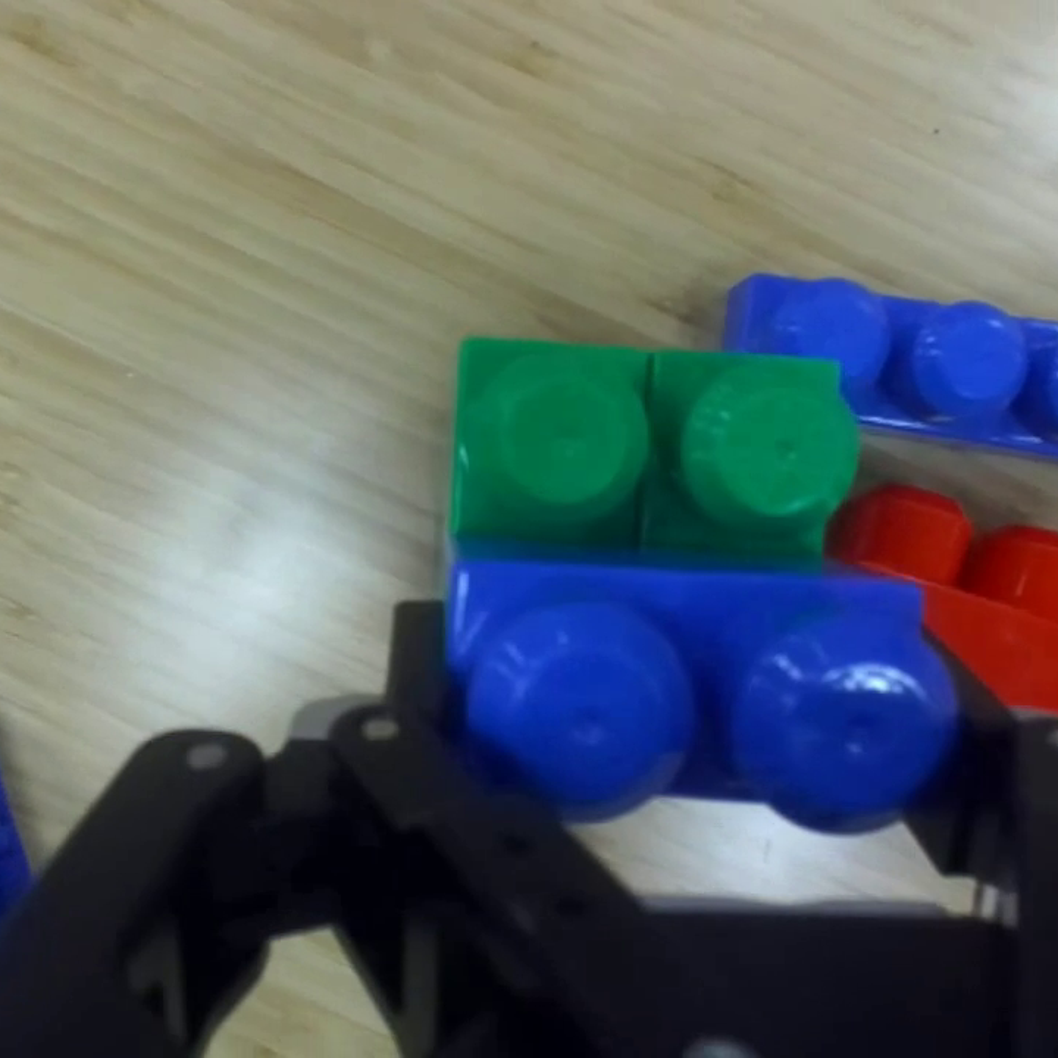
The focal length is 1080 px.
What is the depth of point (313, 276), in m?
0.270
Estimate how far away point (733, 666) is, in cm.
14.4
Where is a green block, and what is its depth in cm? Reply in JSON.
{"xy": [753, 420], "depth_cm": 16.2}
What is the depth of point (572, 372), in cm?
16.4
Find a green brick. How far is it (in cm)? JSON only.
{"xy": [550, 398], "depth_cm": 16.3}
